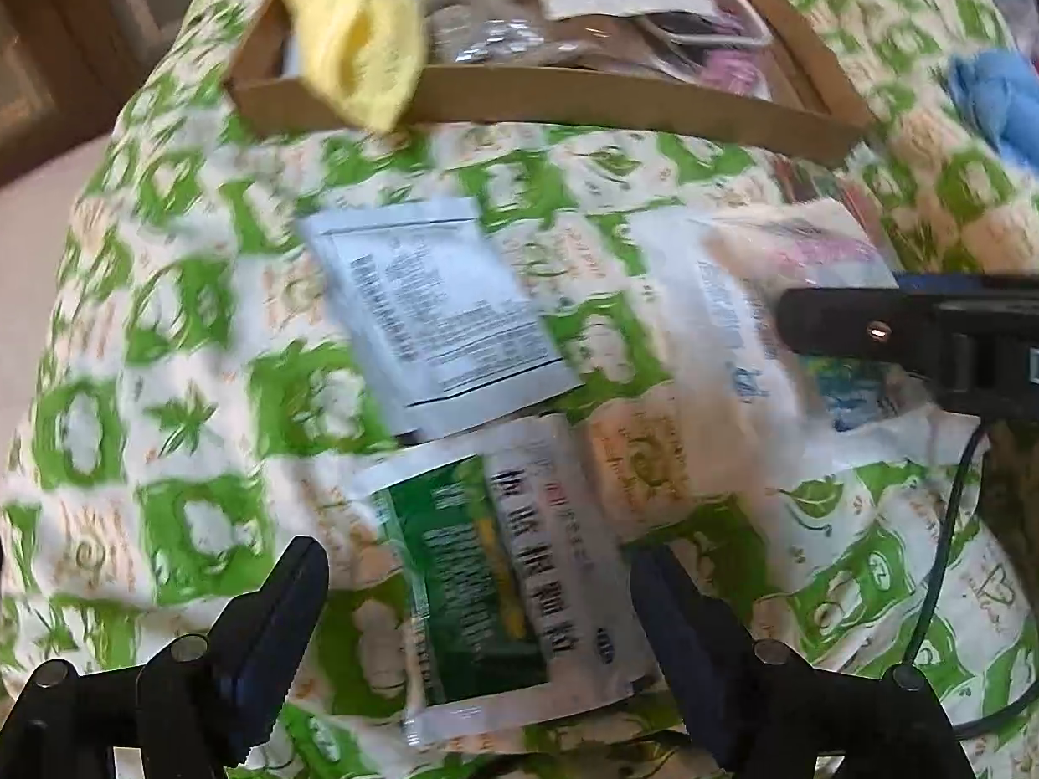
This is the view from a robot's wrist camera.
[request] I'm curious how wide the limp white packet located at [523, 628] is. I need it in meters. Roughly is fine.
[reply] 0.06
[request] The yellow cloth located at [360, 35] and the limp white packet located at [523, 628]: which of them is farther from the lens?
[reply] yellow cloth
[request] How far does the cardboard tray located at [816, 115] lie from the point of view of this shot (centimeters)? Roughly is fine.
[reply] 16
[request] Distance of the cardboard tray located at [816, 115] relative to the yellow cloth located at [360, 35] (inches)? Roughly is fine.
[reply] 8
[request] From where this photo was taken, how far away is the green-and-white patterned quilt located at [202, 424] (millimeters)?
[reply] 142
